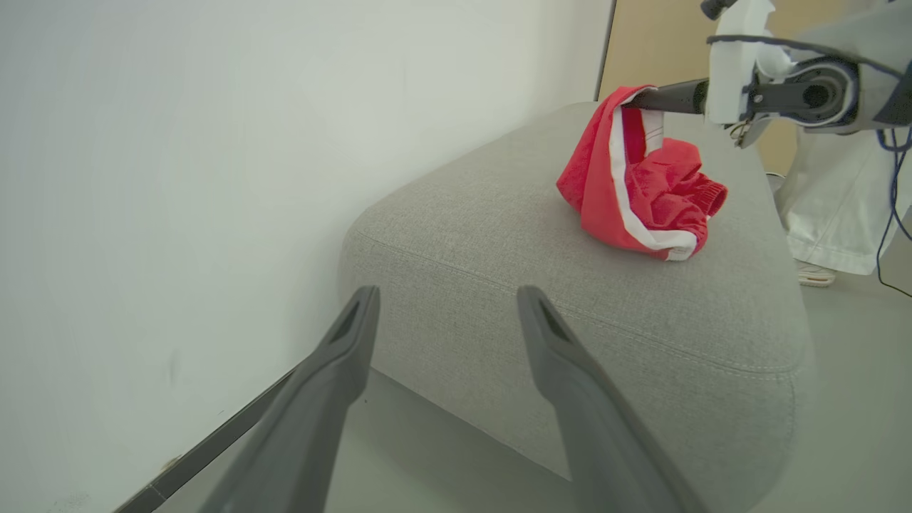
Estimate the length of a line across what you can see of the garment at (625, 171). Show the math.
Real span ≈ 15.2 cm
Endpoints: (588, 126), (694, 253)
Apparent span = √((694 - 588)² + (253 - 126)²) = 165 px
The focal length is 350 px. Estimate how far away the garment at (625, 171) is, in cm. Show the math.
Distance = focal length × real span / apparent span = 350 × 15.2 / 165 = 32.2 cm
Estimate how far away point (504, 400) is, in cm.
37.1
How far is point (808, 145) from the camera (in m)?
0.689
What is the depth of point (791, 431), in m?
0.257
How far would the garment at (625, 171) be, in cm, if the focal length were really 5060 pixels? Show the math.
Distance = focal length × real span / apparent span = 5060 × 15.2 / 165 = 466.1 cm
